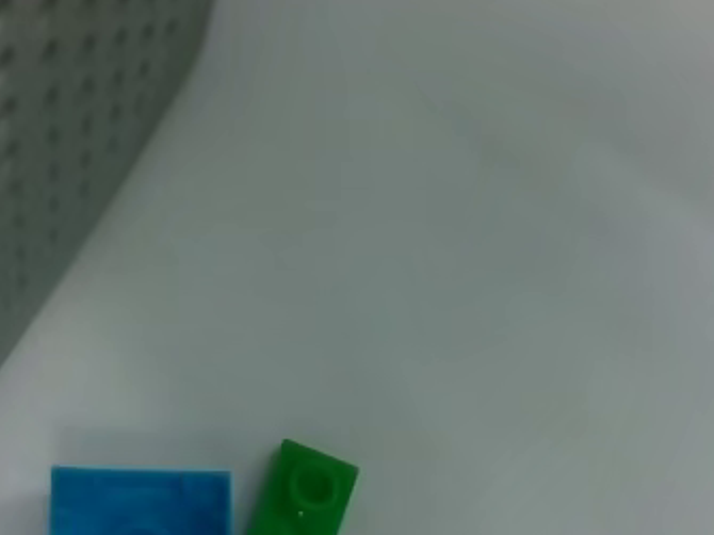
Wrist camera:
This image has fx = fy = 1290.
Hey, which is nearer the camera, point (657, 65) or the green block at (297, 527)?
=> the green block at (297, 527)
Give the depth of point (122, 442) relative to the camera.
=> 23.7 cm
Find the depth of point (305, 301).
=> 25.7 cm
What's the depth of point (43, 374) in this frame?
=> 23.9 cm
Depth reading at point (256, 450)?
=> 24.2 cm
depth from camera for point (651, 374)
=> 26.8 cm
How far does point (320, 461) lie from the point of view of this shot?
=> 23.5 cm
